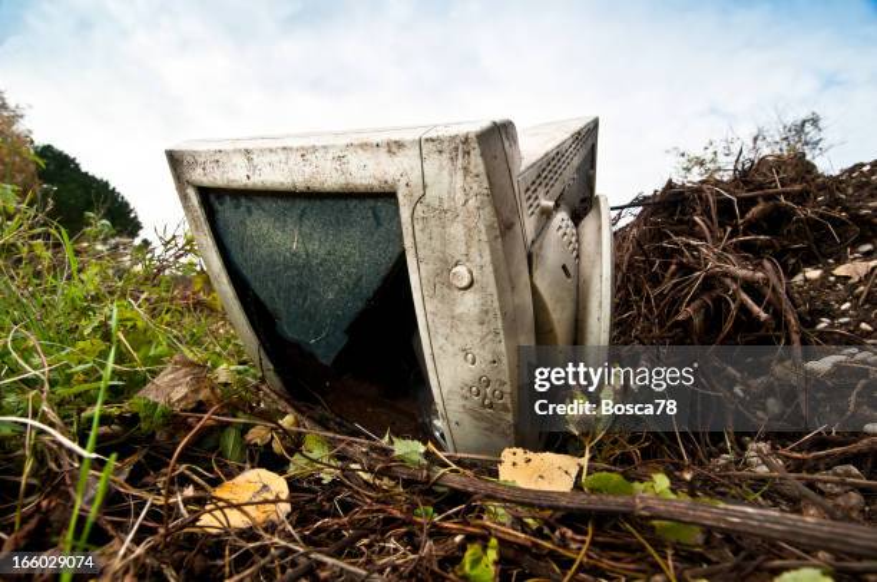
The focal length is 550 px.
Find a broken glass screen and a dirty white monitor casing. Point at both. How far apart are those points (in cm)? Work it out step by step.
Broken glass screen: at (305, 258), depth ≈ 60.8 cm
Dirty white monitor casing: at (447, 238), depth ≈ 52.3 cm
Offset in the image plane ≈ 15.7 cm
Depth offset = 60.8 - 52.3 = 8.5 cm
Distance = √(offset in the image plane² + depth offset²) = √(15.7² + 8.5²) = 17.9 cm
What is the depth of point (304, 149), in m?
0.545
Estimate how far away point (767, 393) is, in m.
0.773
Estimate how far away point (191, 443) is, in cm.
60.1
